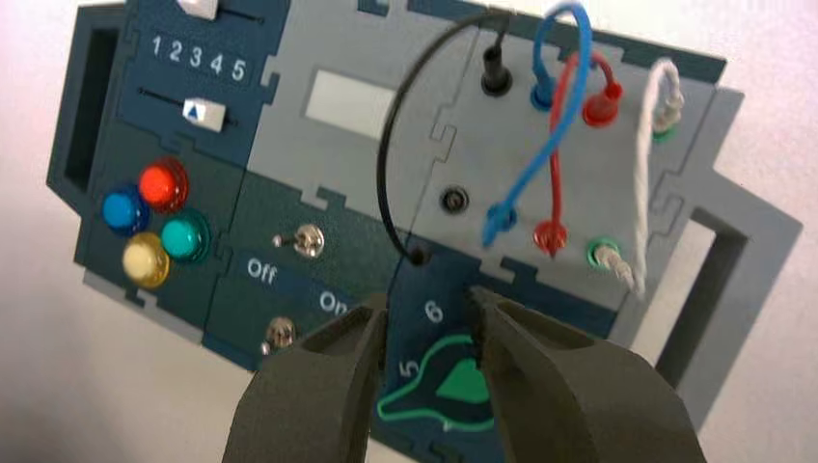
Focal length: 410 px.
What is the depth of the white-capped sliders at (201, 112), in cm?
20.5
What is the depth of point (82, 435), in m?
0.402
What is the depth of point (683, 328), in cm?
17.7
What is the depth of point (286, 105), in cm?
21.3
